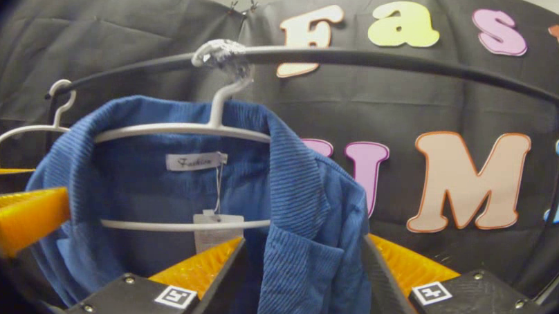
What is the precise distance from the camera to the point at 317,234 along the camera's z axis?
21.3cm

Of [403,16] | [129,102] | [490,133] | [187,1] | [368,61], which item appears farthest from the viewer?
[187,1]

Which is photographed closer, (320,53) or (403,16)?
(320,53)

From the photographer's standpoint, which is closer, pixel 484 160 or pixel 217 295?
pixel 217 295

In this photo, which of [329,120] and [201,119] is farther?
[329,120]

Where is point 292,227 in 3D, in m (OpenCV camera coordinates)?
(0.010, 0.067, 0.176)

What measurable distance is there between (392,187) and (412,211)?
100 millimetres

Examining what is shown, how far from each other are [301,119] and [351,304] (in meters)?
0.611

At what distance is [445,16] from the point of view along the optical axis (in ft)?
1.465

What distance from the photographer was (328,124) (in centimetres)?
66.1

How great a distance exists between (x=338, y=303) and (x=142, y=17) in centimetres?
108.3

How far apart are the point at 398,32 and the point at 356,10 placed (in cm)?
21.8

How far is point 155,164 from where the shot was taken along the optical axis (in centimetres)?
16.9

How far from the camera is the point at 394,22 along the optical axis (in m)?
0.552

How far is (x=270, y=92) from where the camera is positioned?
31.65 inches

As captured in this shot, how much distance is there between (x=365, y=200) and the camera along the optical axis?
0.262 meters

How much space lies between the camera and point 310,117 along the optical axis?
700mm

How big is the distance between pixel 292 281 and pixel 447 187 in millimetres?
519

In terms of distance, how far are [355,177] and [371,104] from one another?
0.249 metres

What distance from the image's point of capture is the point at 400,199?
53.3cm

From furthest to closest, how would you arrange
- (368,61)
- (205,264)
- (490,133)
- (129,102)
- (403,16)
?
1. (403,16)
2. (490,133)
3. (368,61)
4. (129,102)
5. (205,264)

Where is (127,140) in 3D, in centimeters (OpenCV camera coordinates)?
(-12.7, -1.4, 15.2)

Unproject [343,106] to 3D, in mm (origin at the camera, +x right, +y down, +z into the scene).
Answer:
(194, -177, 639)
